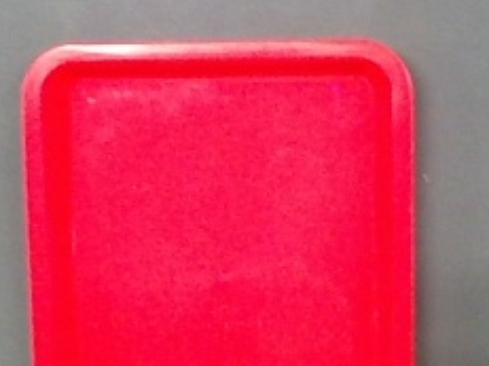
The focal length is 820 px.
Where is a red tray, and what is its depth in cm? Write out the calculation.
Location: (223, 187)
Edges: (30, 279), (411, 279)
Size in pixels = 411 - 30 = 381 px
True size ≈ 26.5 cm
Depth = focal length × true size / size in pixels = 820 × 26.5 / 381 = 57.0 cm
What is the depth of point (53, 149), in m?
0.573
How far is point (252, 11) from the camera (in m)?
0.572
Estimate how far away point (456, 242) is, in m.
0.576
